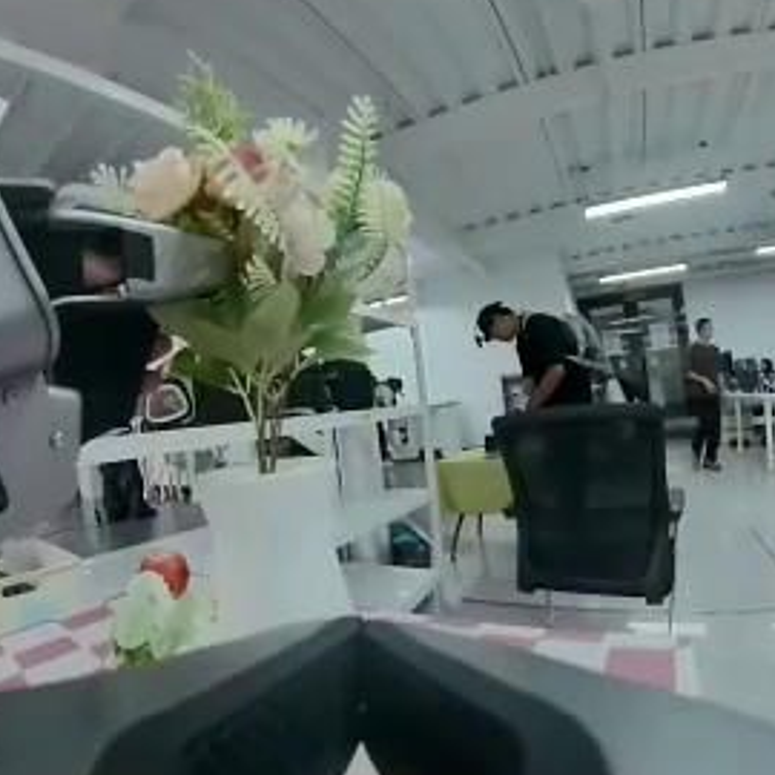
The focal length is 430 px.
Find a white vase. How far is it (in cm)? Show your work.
Position in the image: (274, 526)
Endpoints: (214, 555), (333, 537)
Apparent size = √((333 − 214)² + (555 − 537)²) = 120 px
Actual size ≈ 6.2 cm
Distance = focal length × actual size / apparent size = 430 × 6.2 / 120 = 22.2 cm
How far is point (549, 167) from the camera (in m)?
3.22
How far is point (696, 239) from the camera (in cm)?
441.9
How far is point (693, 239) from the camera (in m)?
4.43
